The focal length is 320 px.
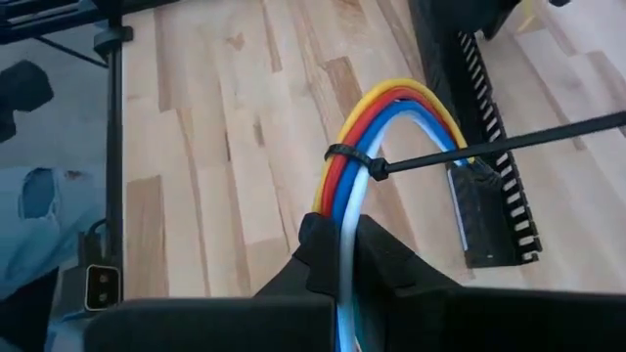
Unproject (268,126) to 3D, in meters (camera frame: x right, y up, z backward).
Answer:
(-0.055, 0.064, -0.406)

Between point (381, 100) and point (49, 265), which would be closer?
point (381, 100)

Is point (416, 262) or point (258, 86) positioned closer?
point (416, 262)

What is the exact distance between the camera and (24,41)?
1.732ft

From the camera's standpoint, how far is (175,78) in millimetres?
452

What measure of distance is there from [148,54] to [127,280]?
32.7 cm

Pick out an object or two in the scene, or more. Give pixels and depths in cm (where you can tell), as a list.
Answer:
- comb-slotted channel [497,229]: 31.9 cm
- cables [377,127]
- zip tie [469,148]

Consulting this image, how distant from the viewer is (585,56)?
1.310ft

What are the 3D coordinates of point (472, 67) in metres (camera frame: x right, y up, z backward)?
(0.193, 0.131, -0.380)

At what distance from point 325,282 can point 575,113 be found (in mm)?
444

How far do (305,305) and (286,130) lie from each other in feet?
1.228

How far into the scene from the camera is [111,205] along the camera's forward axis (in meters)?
0.384

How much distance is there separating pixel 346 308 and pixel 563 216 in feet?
1.134

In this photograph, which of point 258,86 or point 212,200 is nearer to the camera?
point 212,200

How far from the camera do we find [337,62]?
434 millimetres

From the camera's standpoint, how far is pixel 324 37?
17.85 inches

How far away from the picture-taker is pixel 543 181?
344 mm

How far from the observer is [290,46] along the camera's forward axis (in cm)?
45.3
